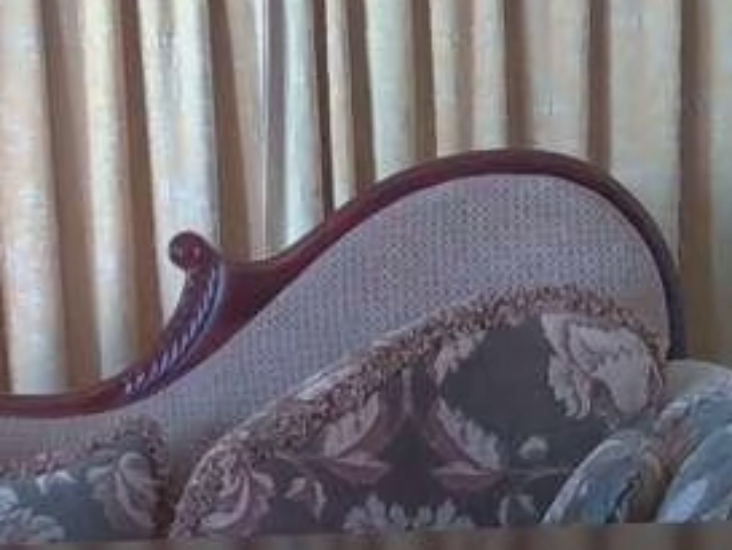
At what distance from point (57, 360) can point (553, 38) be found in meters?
1.277

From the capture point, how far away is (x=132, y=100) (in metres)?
2.262

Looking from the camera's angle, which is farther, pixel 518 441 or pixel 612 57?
pixel 612 57

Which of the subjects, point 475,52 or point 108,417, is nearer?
point 108,417

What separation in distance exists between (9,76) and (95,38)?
7.98 inches

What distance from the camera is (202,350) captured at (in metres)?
1.772

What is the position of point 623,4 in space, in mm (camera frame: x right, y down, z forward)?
(532, -567, 2394)

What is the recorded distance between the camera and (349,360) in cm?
157.4

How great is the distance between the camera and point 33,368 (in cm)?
225.4

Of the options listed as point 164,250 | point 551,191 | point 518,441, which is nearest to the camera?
point 518,441

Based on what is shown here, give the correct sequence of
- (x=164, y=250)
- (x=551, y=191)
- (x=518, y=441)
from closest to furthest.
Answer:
(x=518, y=441) → (x=551, y=191) → (x=164, y=250)

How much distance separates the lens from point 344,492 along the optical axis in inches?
58.30

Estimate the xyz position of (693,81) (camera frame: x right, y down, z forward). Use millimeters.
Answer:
(681, -403, 2407)

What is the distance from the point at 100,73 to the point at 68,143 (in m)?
0.164

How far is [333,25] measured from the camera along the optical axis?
7.589ft

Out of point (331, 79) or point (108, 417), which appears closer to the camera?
point (108, 417)

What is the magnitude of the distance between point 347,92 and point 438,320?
908mm

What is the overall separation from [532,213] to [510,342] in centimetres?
31.6

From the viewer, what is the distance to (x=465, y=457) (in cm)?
150.8

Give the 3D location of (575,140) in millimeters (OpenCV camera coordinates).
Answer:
(438, -282, 2387)

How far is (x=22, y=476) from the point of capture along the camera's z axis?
1529mm

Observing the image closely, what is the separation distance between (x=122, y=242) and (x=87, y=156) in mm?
200

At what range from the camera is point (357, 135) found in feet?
7.697
